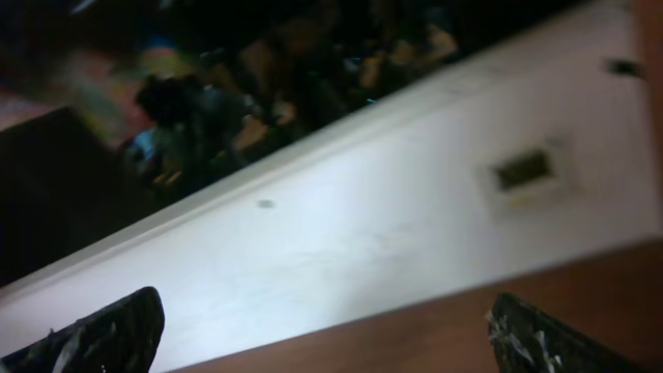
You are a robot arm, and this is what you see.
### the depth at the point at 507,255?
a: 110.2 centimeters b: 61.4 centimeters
b

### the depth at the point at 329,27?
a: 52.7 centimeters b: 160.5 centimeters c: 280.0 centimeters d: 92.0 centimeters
a

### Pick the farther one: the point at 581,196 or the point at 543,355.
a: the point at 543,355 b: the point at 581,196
b

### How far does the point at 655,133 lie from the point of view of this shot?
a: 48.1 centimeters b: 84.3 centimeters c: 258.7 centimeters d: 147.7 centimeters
a

